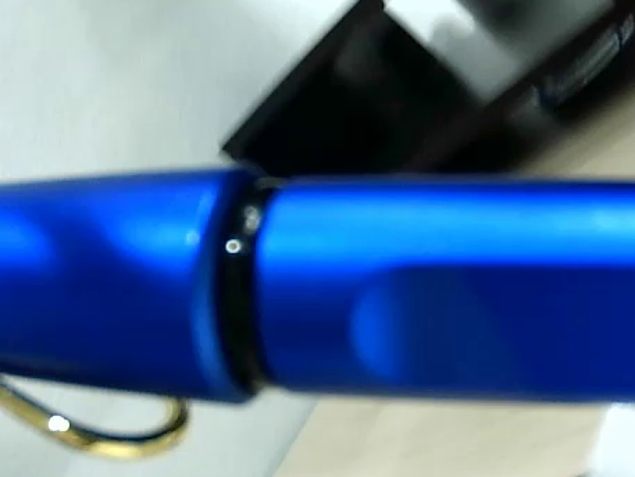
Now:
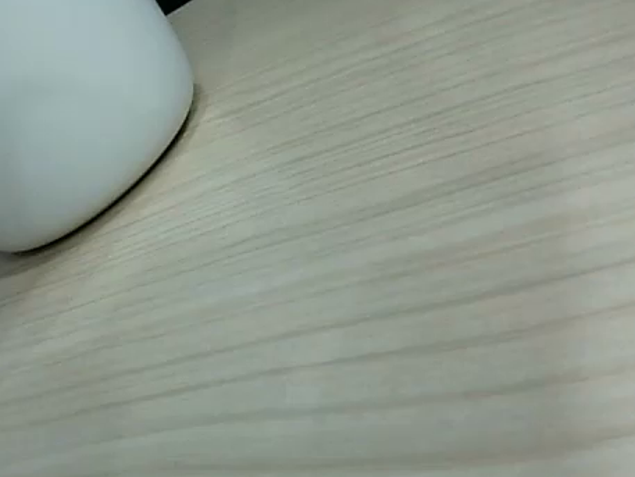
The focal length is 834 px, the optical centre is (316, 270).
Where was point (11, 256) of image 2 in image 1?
out of view
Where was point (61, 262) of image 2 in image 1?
out of view
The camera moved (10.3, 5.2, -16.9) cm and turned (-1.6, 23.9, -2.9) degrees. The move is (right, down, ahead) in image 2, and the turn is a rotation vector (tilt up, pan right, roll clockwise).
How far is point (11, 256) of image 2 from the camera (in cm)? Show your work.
Same point in image 1: out of view, so can't triangulate
Estimated depth ≈ 19.4 cm
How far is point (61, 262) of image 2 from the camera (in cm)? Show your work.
Same point in image 1: out of view, so can't triangulate
Estimated depth ≈ 17.4 cm
